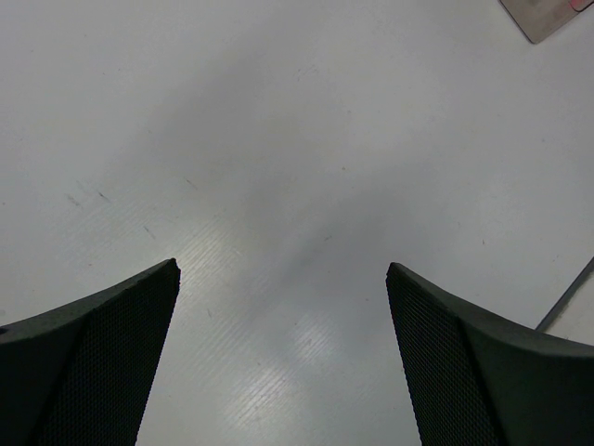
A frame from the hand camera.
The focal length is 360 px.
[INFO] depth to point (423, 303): 106 mm
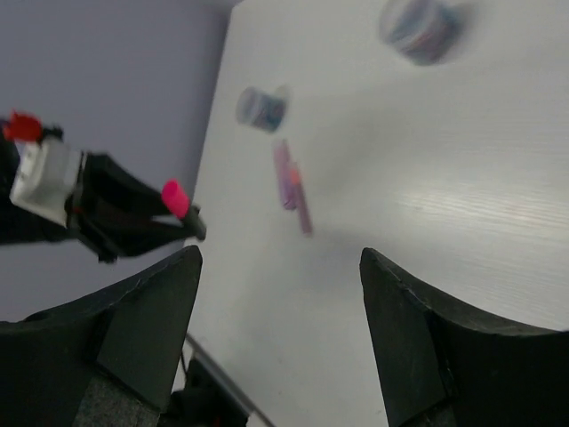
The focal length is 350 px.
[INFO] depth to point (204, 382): 599 mm
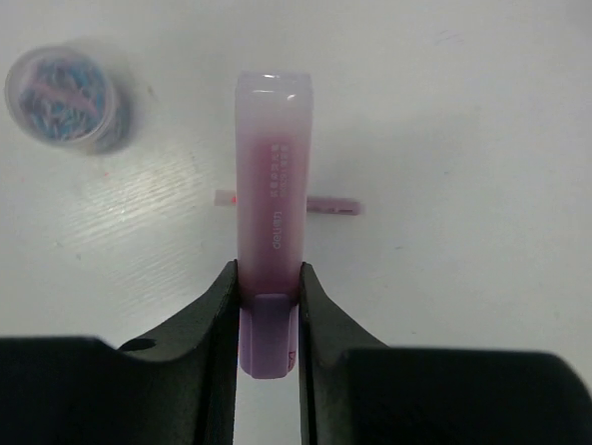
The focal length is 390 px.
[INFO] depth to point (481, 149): 343 mm
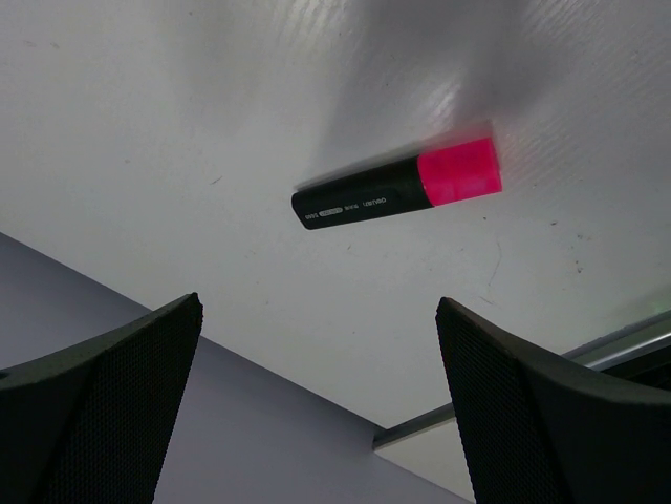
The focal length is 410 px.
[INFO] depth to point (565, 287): 228 mm
